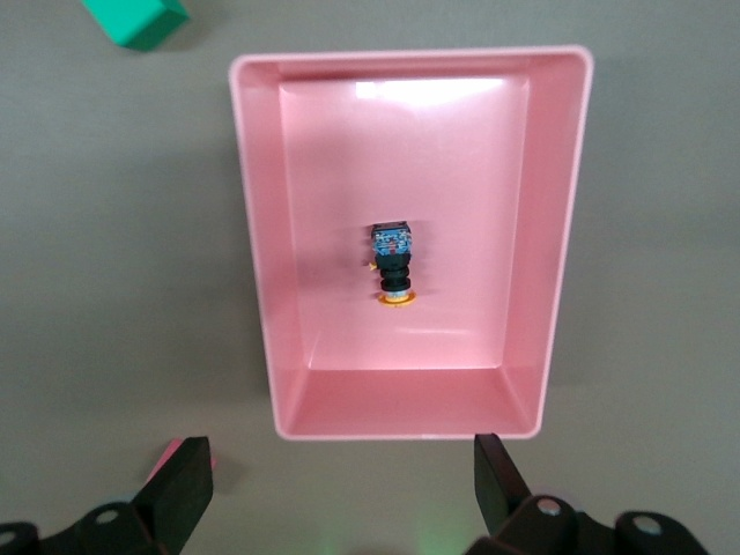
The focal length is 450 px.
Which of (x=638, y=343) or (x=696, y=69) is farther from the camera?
(x=638, y=343)

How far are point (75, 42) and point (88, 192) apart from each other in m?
0.131

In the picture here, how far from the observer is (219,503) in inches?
23.03

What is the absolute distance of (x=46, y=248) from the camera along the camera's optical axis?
1.484ft

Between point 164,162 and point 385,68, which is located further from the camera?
point 164,162

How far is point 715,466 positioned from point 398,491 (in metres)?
0.390

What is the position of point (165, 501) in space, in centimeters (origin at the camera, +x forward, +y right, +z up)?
(11.6, -5.4, -5.8)

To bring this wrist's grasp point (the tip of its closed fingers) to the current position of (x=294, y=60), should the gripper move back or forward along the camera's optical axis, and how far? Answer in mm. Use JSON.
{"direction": "forward", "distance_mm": 142}

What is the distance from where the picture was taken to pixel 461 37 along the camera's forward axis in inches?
14.68

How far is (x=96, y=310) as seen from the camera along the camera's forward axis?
479mm

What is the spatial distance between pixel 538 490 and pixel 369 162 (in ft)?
1.503

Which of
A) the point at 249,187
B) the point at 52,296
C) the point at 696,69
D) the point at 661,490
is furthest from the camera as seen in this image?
the point at 661,490

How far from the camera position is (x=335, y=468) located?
557mm

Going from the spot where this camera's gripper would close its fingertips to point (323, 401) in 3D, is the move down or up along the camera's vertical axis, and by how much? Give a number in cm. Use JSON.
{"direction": "down", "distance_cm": 6.5}

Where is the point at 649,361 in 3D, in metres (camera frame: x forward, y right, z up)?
(0.488, 0.305, -0.090)

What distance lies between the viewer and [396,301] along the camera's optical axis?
433 millimetres

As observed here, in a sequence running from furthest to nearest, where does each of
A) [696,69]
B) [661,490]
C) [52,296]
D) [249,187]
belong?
1. [661,490]
2. [52,296]
3. [696,69]
4. [249,187]

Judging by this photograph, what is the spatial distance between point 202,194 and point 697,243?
1.592 feet

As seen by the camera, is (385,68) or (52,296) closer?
(385,68)

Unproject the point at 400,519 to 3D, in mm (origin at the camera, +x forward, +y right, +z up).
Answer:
(589, 37, -319)

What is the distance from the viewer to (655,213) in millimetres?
426

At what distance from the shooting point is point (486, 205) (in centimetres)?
42.6

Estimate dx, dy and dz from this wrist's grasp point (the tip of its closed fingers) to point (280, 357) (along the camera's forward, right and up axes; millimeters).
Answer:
(253, -75, -13)

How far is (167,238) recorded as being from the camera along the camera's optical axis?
17.57 inches

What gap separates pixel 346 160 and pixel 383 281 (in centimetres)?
11.9

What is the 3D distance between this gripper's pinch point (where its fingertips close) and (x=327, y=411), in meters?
0.290

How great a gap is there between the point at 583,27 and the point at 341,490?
56.5cm
